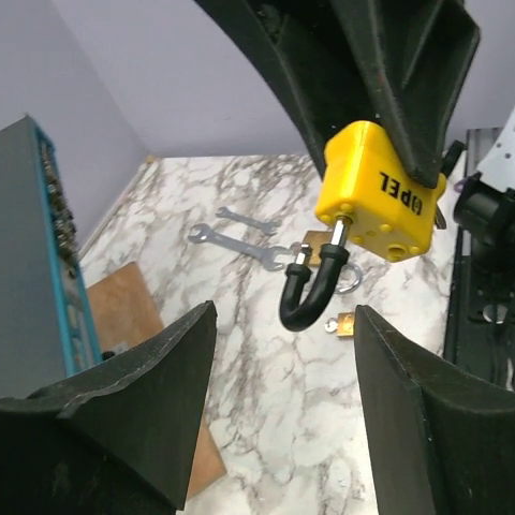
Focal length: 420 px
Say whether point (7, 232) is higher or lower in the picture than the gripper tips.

higher

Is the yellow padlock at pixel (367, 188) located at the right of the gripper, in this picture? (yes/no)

yes

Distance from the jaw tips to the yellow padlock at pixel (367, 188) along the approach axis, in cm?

around 3.2 centimeters

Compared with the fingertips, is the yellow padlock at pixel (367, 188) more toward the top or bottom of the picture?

top

